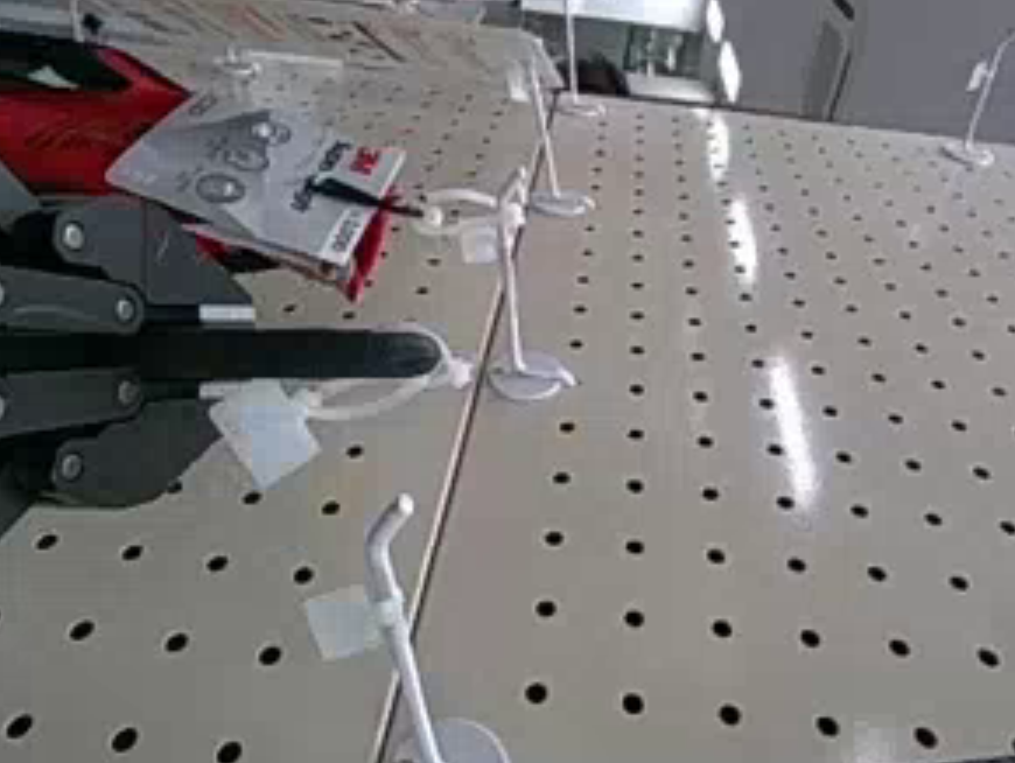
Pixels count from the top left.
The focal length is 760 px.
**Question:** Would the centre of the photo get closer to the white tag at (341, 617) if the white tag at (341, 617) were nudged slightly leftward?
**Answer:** no

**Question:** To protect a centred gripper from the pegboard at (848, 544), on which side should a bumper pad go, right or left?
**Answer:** right

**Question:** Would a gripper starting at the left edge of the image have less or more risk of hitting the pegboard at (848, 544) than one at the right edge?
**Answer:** less

